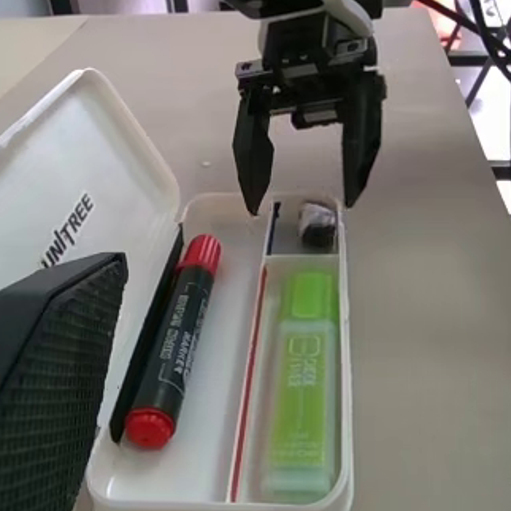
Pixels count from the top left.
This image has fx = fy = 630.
What distance is the light green marker at (303, 380) from the camera at?
9.7 inches

How wide is the red marker at (173, 337), so I know how far to open the claw?
0.6 inches

How far does the red marker at (173, 337) sit from the light green marker at (303, 380)?
2.3 inches

